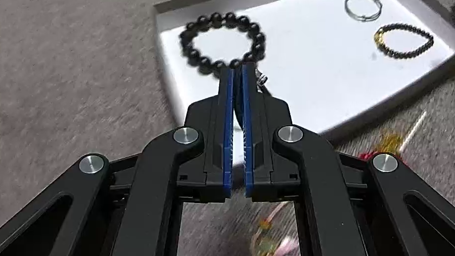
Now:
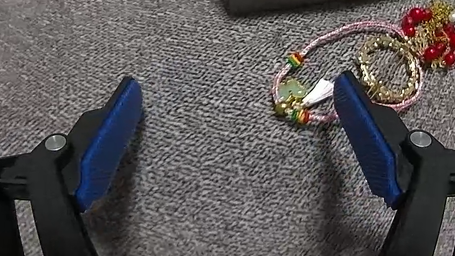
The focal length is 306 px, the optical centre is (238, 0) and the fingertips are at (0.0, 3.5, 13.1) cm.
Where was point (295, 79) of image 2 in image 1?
[266, 237]
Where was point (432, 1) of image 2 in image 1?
[382, 135]
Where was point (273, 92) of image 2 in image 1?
[251, 250]
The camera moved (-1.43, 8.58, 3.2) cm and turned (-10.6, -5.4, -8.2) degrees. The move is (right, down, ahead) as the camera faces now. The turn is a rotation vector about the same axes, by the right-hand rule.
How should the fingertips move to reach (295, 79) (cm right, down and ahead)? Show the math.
Match in image 1: (266, 237)
Lens distortion: too large to triangulate
Depth by eye ≈ 14.6 cm
Right of the camera ≈ 2.8 cm
Down from the camera ≈ 3.9 cm
Offset = (right, down, depth) − fingertips = (2.8, 3.9, 14.6) − (0.0, 3.5, 13.1) = (2.8, 0.4, 1.5) cm
Between the fingers? maybe
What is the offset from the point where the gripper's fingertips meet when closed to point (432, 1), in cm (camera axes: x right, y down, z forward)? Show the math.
Match in image 1: (382, 135)
Lens distortion: too large to triangulate
Depth by eye ≈ 18.6 cm
Right of the camera ≈ 13.8 cm
Down from the camera ≈ 0.1 cm
Offset = (right, down, depth) − fingertips = (13.8, 0.1, 18.6) − (0.0, 3.5, 13.1) = (13.8, -3.4, 5.5) cm
Between the fingers? no
